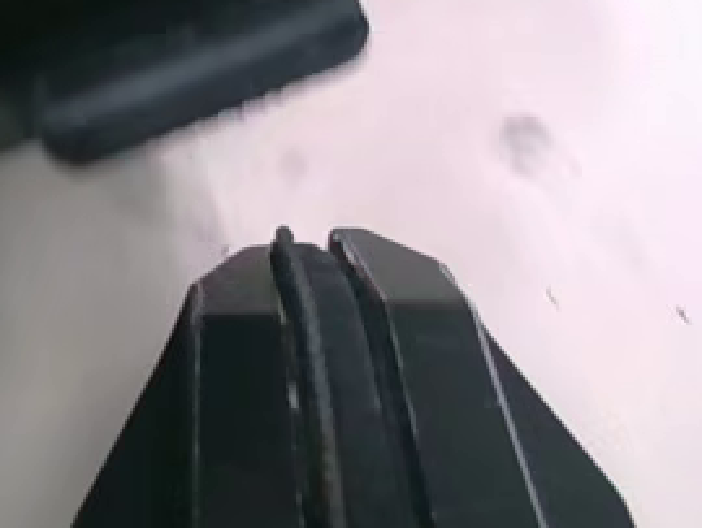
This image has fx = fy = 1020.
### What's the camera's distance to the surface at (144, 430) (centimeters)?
Maybe 6.9cm.

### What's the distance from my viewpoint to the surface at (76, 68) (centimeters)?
7.7cm, roughly.

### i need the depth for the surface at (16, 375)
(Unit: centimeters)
The surface at (16, 375) sits about 11.0cm away.

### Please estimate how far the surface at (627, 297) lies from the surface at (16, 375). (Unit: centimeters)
My estimate is 7.5cm.

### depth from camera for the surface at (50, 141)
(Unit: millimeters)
Its depth is about 80mm.

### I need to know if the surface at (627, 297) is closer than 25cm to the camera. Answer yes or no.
Yes

